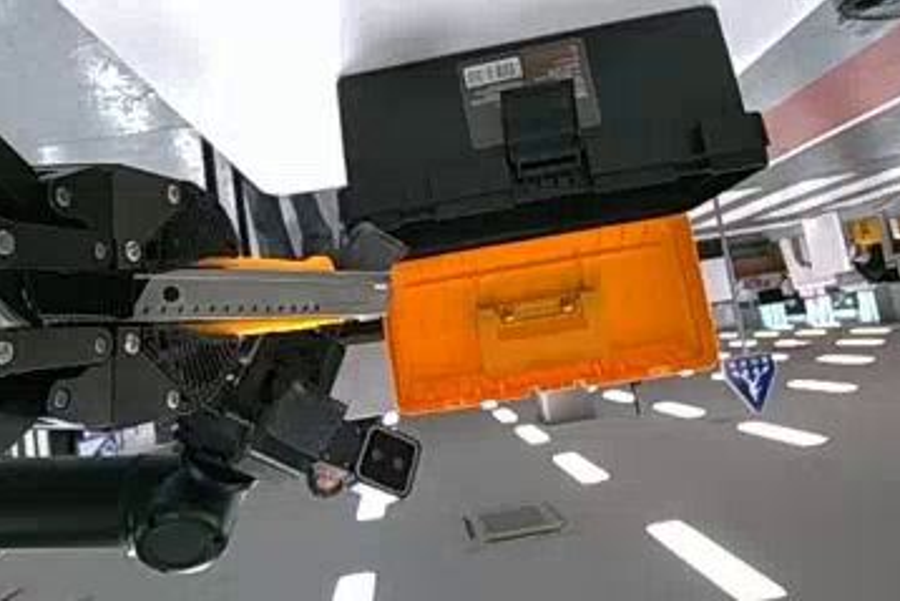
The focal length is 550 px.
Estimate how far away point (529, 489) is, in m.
5.223
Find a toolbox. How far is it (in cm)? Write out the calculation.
Position in the image: (657, 116)
Endpoints: (348, 175), (740, 99)
Size in pixels = sqrt((740 - 348)^2 + (175 - 99)^2) = 399 px
Real size ≈ 32.8 cm
Distance = focal length * real size / size in pixels = 550 * 32.8 / 399 = 45.2 cm
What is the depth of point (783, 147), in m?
3.783
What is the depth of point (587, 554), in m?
3.788
